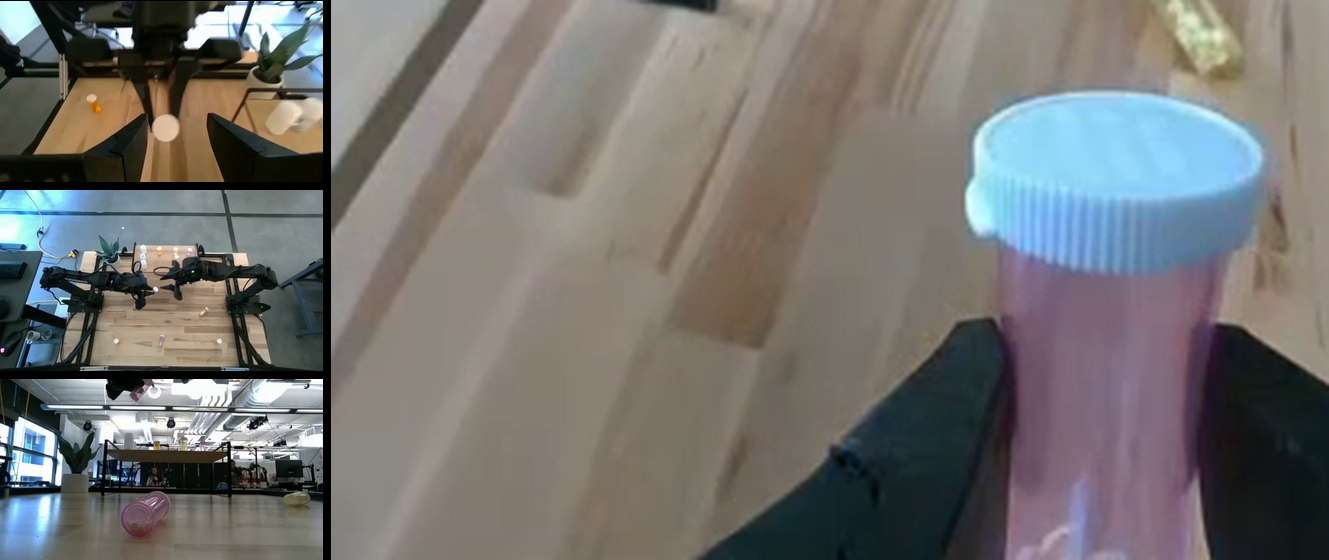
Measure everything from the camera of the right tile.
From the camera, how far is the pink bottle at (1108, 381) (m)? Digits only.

0.093

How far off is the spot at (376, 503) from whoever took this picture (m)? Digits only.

0.375

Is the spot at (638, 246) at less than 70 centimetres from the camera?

yes

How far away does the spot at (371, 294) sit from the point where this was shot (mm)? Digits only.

413

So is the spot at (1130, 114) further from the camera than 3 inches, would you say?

yes

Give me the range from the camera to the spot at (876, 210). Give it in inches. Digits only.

16.5

